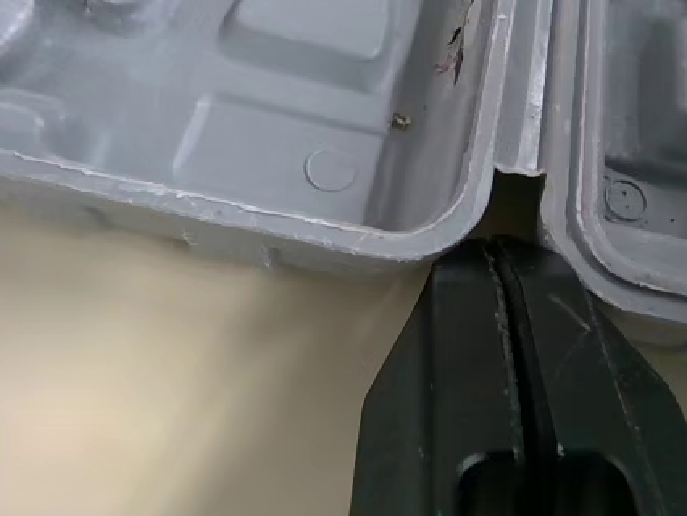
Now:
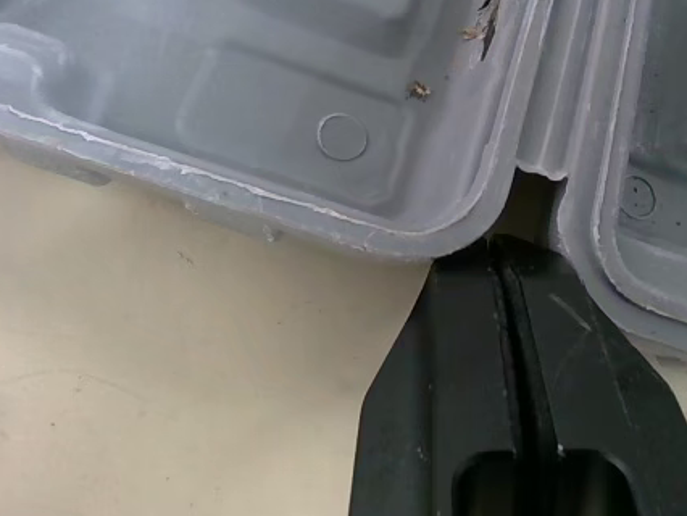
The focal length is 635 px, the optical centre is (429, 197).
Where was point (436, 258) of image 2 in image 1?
on the gripper
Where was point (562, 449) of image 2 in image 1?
on the gripper
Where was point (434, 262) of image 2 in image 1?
on the gripper
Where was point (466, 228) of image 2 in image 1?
moved
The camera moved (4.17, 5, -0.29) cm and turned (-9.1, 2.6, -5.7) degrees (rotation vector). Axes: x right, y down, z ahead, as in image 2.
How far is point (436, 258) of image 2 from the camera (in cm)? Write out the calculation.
In image 1: it moves with the camera, so can't triangulate
Depth ≈ 8.5 cm
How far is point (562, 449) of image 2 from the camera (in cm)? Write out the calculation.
In image 1: it moves with the camera, so can't triangulate
Depth ≈ 5.7 cm
